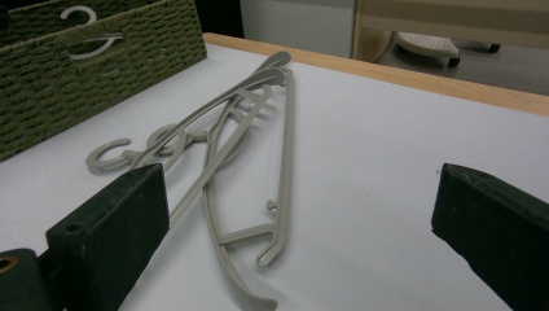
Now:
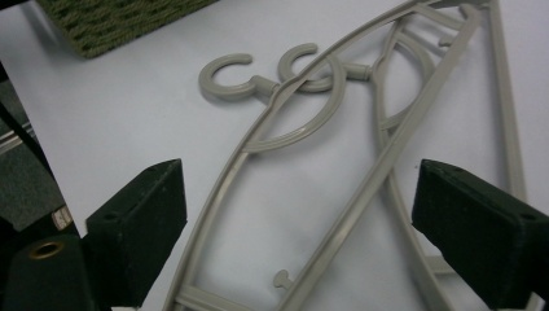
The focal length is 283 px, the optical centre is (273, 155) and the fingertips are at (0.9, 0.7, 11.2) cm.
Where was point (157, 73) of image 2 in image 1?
[54, 162]
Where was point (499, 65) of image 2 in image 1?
[288, 116]
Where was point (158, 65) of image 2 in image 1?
[57, 157]
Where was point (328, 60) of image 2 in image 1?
[178, 131]
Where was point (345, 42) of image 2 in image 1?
[191, 117]
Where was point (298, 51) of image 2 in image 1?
[162, 130]
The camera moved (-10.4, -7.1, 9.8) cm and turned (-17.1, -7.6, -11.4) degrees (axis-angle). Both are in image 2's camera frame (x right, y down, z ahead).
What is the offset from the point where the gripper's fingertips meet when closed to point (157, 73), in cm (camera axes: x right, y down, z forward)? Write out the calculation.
Match in image 1: (54, 162)
Lens distortion: small
Without the rotation = (54, 162) rotated by (17.1, 7.6, 11.4) degrees = (109, 40)
Disparity in x = 109 - 157 = -48 px
Pixels from centre = 109 - 273 = -164 px
Depth = (focal length · move right - pixels from centre · move ahead) / disparity = (283 · (-10.4) - (-164) · 9.8) / (-48) = (-2943.2 - (-1607.2)) / (-48) = -1336 / (-48) = 27.8 cm
Right of the camera ≈ -11.5 cm
Down from the camera ≈ -8.1 cm
Offset = (right, down, depth) - fingertips = (-11.5, -8.1, 27.8) - (0.9, 0.7, 11.2) = (-12.4, -8.8, 16.6) cm
Between the fingers? no
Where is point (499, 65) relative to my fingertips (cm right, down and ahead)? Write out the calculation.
Match in image 1: (288, 116)
Lens distortion: small
Without the rotation = (288, 116) rotated by (17.1, 7.6, 11.4) degrees = (347, 31)
Disparity in x = 347 - 499 = -152 px
Pixels from centre = 347 - 273 = 74 px
Depth = (focal length · move right - pixels from centre · move ahead) / disparity = (283 · (-10.4) - 74 · 9.8) / (-152) = (-2943.2 - 725.2) / (-152) = -3668.4 / (-152) = 24.1 cm
Right of the camera ≈ 19.4 cm
Down from the camera ≈ -7.8 cm
Offset = (right, down, depth) - fingertips = (19.4, -7.8, 24.1) - (0.9, 0.7, 11.2) = (18.5, -8.5, 12.9) cm
Between the fingers? no
